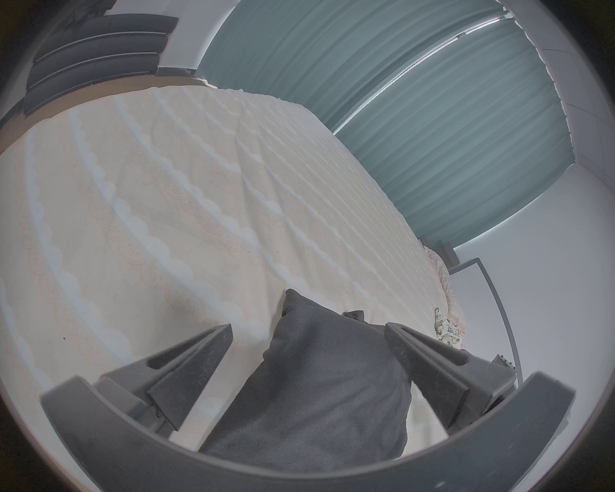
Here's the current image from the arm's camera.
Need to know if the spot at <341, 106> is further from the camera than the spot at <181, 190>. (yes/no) yes
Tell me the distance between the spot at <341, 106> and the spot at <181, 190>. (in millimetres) 1455 mm
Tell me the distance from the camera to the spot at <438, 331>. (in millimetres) 542 mm
